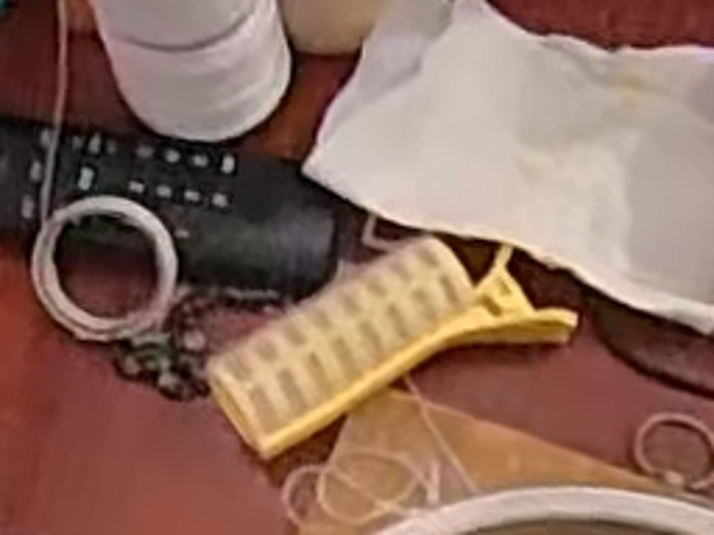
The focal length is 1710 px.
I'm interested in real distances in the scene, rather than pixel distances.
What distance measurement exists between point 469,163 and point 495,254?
39 mm

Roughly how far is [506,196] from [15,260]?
164 millimetres

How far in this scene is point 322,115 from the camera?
1.920 ft

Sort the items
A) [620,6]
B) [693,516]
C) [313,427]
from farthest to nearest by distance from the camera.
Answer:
[620,6], [313,427], [693,516]

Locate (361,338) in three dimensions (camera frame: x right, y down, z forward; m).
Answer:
(0.001, 0.022, 0.526)

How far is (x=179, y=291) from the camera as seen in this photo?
56.6 centimetres

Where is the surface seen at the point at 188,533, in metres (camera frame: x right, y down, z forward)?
(-0.054, 0.085, 0.545)

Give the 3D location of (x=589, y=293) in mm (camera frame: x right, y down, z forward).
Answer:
(75, 9, 548)

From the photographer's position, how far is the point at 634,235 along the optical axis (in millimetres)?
562

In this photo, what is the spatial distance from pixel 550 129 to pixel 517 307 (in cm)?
7.0

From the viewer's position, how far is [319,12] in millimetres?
579

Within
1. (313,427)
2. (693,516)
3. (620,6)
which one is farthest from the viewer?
(620,6)

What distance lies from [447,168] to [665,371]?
0.320 ft

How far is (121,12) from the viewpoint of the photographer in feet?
1.608

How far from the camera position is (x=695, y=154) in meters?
0.565

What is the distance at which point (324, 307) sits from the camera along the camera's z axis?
0.530 meters

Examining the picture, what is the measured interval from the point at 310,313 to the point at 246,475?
60mm

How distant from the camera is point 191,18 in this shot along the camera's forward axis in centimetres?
49.8

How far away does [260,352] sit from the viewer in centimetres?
52.1

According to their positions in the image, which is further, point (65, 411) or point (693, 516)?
point (65, 411)

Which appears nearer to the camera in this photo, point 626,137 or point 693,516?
point 693,516

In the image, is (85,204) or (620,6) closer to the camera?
(85,204)

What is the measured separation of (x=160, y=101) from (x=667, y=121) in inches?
6.58
